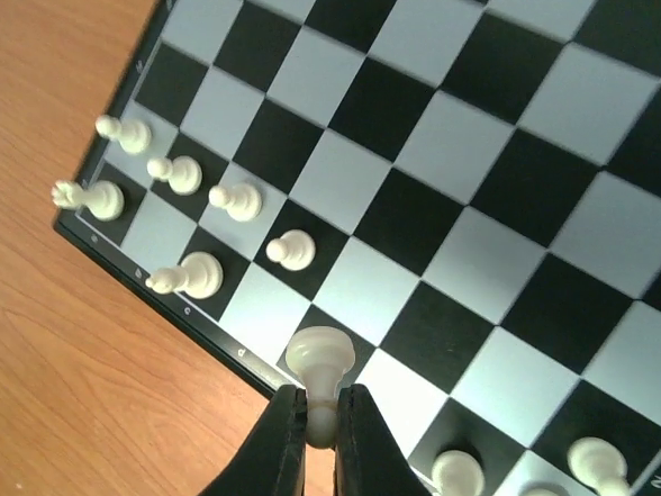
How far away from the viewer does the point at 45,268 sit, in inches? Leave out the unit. 9.6
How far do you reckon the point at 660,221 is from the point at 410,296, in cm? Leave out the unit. 8.5
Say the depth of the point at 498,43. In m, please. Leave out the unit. 0.159
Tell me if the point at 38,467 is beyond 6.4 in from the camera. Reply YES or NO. YES
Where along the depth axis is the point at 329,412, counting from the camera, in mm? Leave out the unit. 87
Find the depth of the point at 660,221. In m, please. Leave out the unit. 0.145
